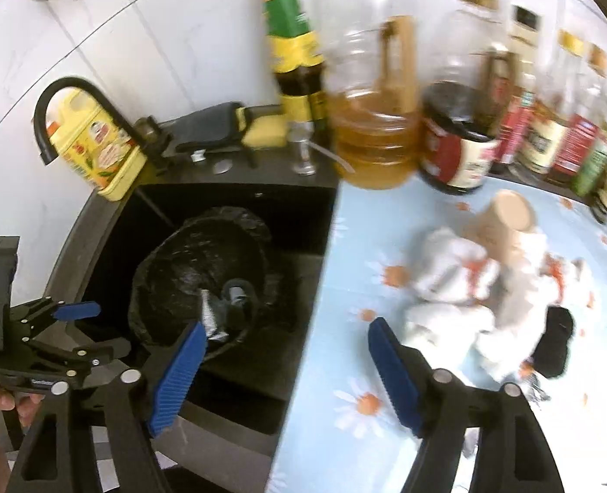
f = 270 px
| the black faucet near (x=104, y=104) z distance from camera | 27.7 centimeters |
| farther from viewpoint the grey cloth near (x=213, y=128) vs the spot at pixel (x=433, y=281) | the grey cloth near (x=213, y=128) |
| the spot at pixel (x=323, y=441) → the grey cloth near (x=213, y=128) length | 45.8 centimeters |
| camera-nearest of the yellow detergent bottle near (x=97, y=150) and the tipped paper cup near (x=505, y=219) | the tipped paper cup |
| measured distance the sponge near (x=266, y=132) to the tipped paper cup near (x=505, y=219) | 34.2 centimeters |
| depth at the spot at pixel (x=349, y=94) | 23.2 centimeters |
